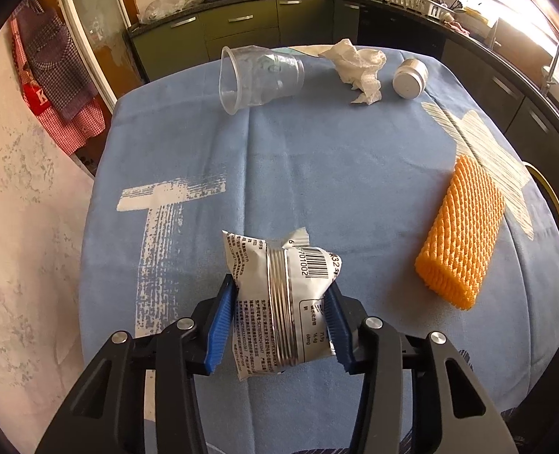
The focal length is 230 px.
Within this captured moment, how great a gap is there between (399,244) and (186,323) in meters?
0.145

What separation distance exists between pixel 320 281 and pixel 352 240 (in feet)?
0.208

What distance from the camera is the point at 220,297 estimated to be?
91mm

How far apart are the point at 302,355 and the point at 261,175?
0.139 meters

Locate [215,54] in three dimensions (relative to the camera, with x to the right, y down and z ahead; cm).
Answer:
(-38.5, -105.4, 105.2)

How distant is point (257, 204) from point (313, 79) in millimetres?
208

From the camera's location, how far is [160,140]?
217 millimetres

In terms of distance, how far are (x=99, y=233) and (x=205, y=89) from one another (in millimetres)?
223

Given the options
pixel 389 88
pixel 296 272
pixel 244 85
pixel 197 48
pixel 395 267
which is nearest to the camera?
pixel 296 272

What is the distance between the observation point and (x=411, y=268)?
0.140 meters

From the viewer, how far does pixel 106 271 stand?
152 mm

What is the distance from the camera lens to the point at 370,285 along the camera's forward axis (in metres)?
0.137

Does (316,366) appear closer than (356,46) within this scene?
Yes

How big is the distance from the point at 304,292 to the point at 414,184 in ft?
0.483

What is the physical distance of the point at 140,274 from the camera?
0.150 metres

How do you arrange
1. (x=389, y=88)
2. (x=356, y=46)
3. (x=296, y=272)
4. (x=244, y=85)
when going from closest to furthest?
(x=296, y=272)
(x=244, y=85)
(x=389, y=88)
(x=356, y=46)

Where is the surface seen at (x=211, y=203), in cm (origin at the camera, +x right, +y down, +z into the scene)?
(-5.4, -1.9, 17.4)

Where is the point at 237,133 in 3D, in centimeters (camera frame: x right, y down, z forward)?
(-4.1, -9.3, 20.9)

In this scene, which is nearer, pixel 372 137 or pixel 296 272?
pixel 296 272

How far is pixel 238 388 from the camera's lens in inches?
4.41

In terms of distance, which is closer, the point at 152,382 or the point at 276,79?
the point at 152,382

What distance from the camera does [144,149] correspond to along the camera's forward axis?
21.4 cm

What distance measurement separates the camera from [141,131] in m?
0.230
